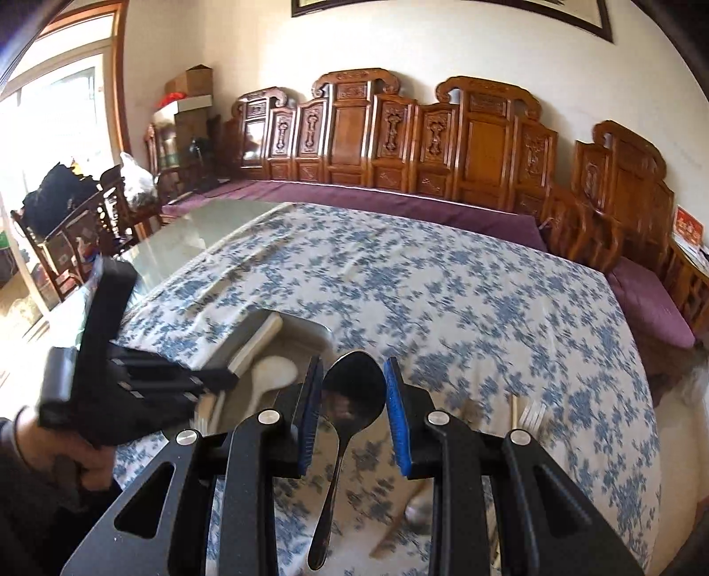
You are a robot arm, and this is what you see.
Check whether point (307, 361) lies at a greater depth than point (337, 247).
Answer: no
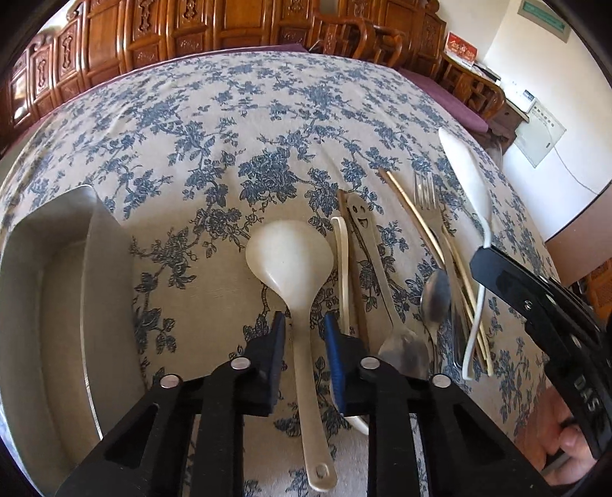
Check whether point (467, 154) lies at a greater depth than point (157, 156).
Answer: no
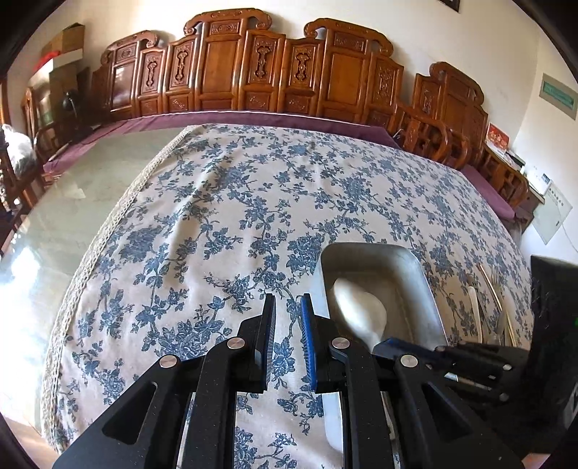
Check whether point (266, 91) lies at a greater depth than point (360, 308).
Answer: yes
